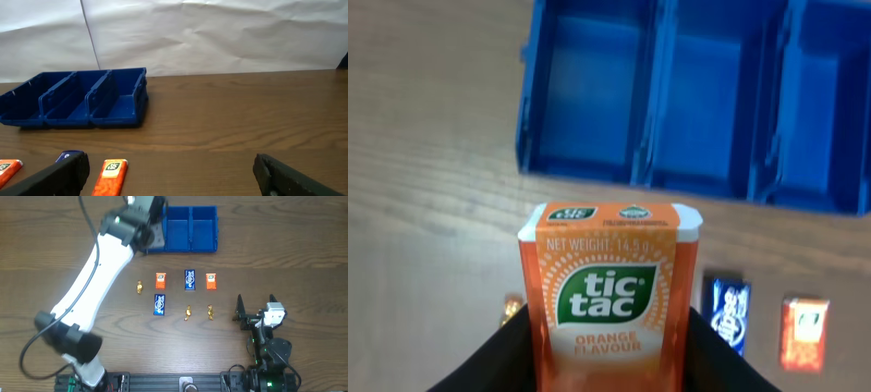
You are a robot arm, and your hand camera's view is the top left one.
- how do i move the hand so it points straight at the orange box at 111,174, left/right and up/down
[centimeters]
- Left by 9.5 cm; down by 15.2 cm.
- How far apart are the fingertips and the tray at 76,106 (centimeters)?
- 44.5 cm.
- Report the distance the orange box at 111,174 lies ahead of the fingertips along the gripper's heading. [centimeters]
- 10.8 cm.
